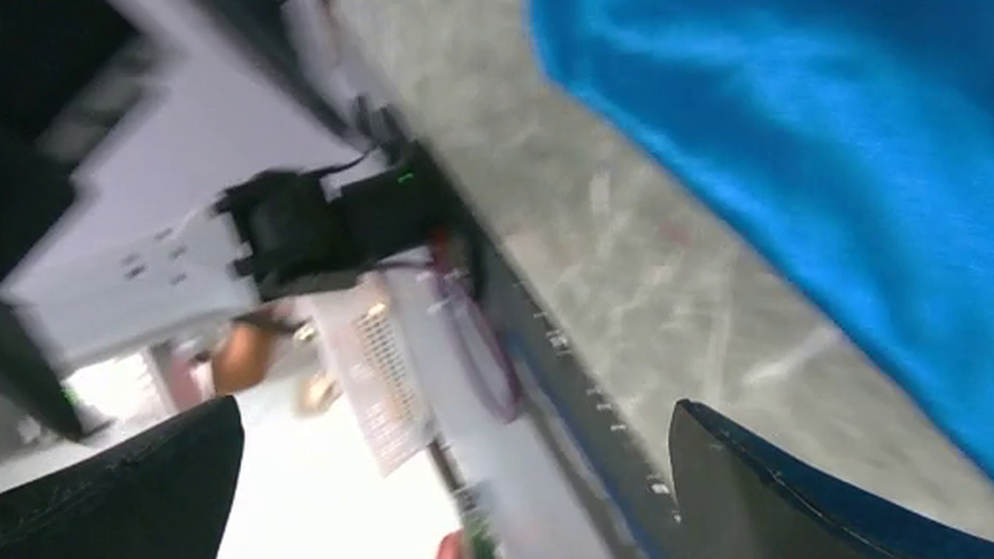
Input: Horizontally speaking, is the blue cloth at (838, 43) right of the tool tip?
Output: Yep.
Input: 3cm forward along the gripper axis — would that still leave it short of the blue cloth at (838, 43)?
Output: Yep.
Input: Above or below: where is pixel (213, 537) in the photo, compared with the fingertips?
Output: Below.
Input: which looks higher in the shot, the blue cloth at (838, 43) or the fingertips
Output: The blue cloth at (838, 43).
